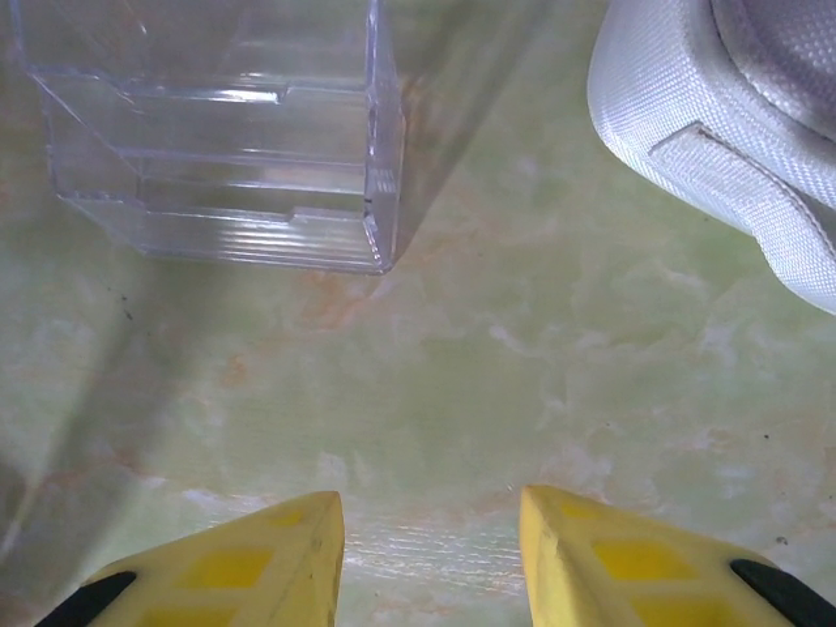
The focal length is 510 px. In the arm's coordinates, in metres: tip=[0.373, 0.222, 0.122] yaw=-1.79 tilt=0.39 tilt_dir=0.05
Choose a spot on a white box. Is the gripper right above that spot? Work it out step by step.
White box: pixel (706, 144)
Going straight down, the gripper lands at: (459, 391)
Gap right in the picture ≈ 0.067 m
Gap up in the picture ≈ 0.075 m
Picture right, in the arm's axes = (cos(yaw), sin(yaw)) = (cos(-1.79), sin(-1.79)) = (-0.217, -0.976)
Picture up, in the arm's axes = (-sin(yaw), cos(yaw)) = (0.976, -0.217)
Move = gap right × picture right + gap up × picture up = 0.067 × (-0.217, -0.976) + 0.075 × (0.976, -0.217) = (0.059, -0.082) m
Target = tip + move = (0.373, 0.222) + (0.059, -0.082) = (0.432, 0.140) m
Length of the move = √(0.059² + (-0.082)²) = 0.101 m
Lined up (within 0.02 m)? 0.101 ≥ 0.02, so no
